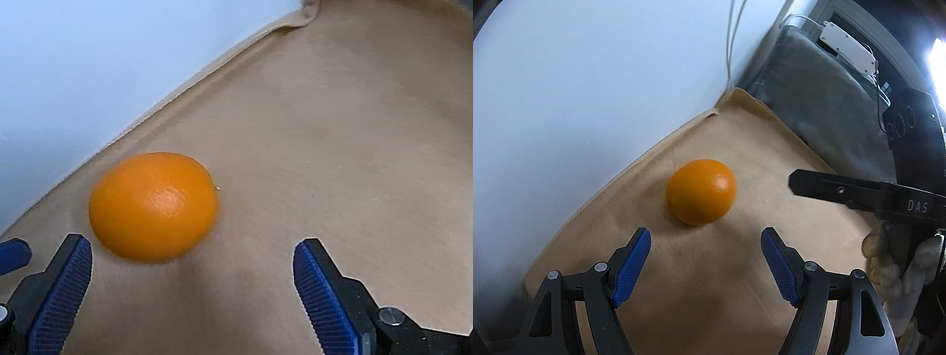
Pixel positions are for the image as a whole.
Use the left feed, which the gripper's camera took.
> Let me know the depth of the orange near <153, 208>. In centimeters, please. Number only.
18.5
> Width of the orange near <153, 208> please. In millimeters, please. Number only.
75
